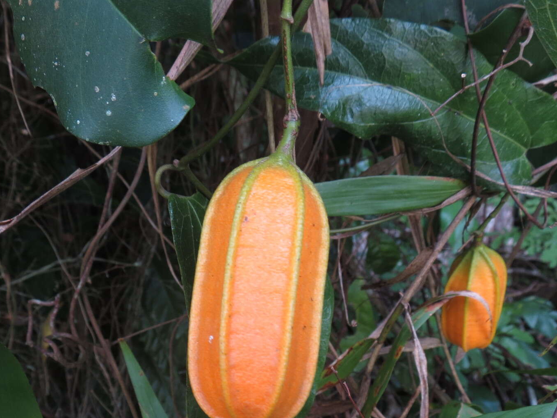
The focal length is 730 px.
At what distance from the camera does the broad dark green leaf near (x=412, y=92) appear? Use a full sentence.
The broad dark green leaf near (x=412, y=92) has a depth from the camera of 200 mm.
